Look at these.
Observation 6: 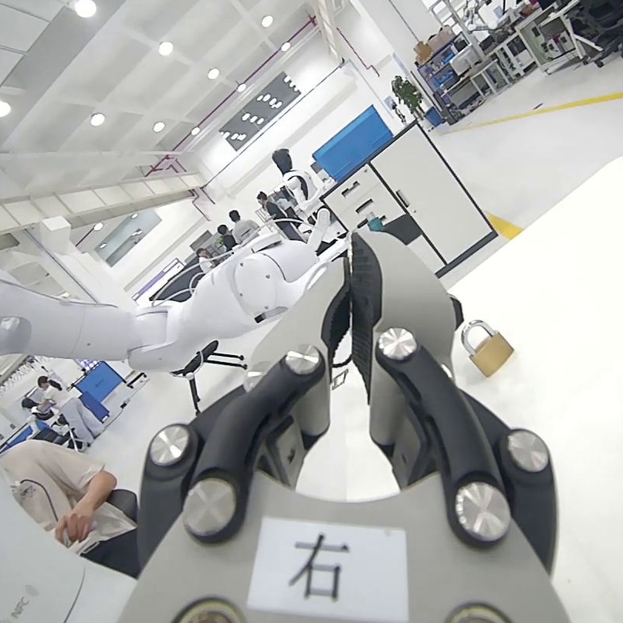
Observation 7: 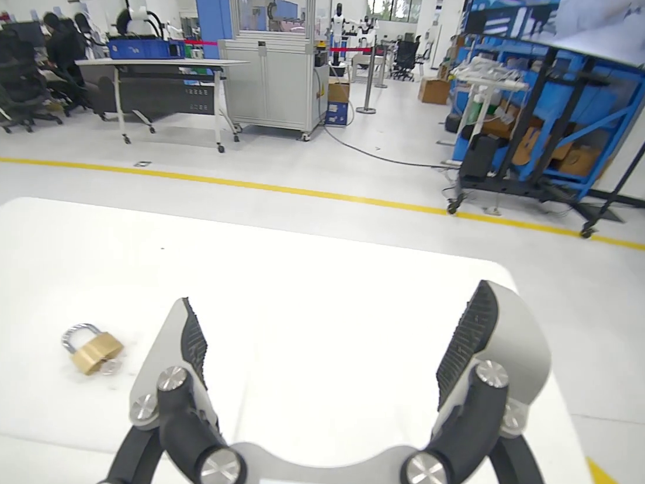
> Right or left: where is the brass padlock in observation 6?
right
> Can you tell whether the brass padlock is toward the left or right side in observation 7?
left
